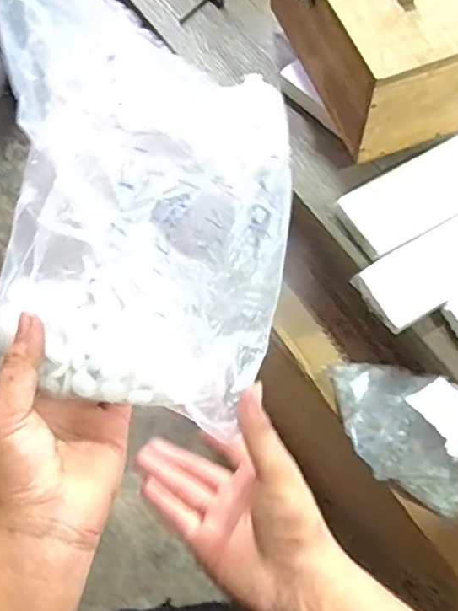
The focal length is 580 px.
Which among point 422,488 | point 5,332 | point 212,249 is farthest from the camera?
point 422,488

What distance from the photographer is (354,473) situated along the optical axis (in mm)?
1299

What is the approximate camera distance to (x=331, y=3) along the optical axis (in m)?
0.733

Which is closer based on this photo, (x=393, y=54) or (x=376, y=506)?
(x=393, y=54)

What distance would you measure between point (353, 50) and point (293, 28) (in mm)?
187

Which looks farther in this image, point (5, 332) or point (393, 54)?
point (393, 54)

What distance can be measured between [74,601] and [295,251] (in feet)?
2.260

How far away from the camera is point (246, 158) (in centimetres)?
42.6

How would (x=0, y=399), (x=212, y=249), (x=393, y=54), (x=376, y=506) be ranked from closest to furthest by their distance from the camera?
1. (x=0, y=399)
2. (x=212, y=249)
3. (x=393, y=54)
4. (x=376, y=506)

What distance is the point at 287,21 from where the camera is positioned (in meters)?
0.881

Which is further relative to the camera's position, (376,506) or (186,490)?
(376,506)

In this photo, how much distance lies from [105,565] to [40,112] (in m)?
1.216

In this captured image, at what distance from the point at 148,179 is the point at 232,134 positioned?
0.083 meters

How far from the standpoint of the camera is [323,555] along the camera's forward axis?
1.216ft

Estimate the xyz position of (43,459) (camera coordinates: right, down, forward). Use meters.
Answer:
(-0.105, 0.087, 0.328)

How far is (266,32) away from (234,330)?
738 millimetres

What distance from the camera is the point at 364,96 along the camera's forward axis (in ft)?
2.364

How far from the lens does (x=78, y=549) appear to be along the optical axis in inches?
13.09

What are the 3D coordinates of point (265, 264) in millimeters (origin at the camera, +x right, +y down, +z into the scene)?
(28, -32, 447)

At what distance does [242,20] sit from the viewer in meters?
0.996

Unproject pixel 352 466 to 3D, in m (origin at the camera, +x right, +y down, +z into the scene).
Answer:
(0.279, 0.362, 1.307)

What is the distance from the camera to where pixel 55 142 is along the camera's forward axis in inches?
14.08

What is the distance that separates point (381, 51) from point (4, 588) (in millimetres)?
678
